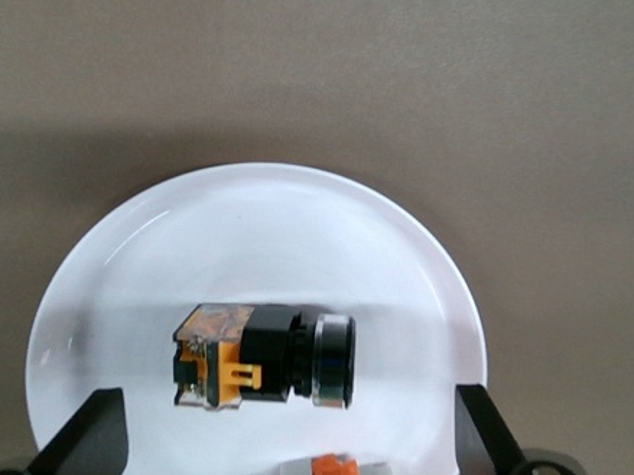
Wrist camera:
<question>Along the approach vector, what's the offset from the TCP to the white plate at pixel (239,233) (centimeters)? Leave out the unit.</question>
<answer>6.8</answer>
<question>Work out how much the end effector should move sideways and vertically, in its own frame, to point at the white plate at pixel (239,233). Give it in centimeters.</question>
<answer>2.4 to the left, 3.6 up</answer>
